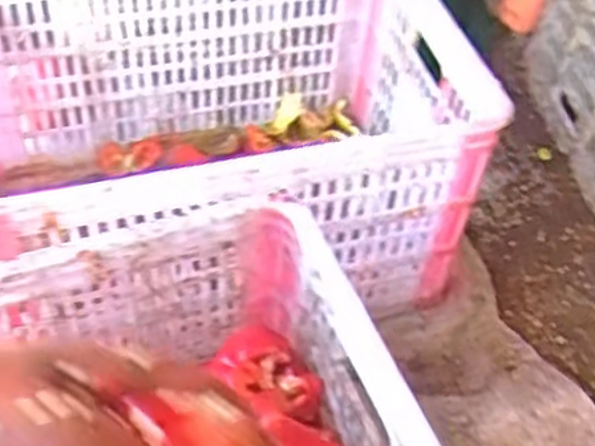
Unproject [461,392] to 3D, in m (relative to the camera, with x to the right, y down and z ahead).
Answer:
(0.177, 0.183, 0.900)

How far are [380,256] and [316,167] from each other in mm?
178

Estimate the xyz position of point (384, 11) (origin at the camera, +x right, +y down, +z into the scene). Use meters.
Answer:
(0.107, -0.261, 1.024)

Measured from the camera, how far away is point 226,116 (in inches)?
43.65

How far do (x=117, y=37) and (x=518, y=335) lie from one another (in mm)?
579

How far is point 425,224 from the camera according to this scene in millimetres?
865

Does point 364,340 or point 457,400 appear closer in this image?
point 364,340

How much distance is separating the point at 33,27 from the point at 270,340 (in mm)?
470

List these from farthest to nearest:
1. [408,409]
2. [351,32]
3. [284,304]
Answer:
[351,32] → [284,304] → [408,409]

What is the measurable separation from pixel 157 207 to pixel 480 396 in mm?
420

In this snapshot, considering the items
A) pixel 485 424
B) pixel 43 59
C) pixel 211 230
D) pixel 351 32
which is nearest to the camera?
pixel 211 230

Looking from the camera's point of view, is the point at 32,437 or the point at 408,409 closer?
the point at 32,437

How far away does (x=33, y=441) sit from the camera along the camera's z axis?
0.200m

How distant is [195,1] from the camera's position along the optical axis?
39.00 inches

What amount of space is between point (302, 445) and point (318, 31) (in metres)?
0.599

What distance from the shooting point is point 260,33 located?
103.7 centimetres

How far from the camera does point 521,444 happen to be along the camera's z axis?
86.0 cm

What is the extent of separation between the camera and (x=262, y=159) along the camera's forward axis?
70.7 centimetres

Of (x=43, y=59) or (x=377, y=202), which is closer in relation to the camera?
(x=377, y=202)

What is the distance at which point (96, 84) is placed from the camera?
101.0cm

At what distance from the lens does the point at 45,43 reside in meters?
0.946

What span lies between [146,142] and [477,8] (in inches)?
27.02

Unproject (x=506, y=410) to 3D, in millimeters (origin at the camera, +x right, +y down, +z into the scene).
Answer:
(222, 199, 884)
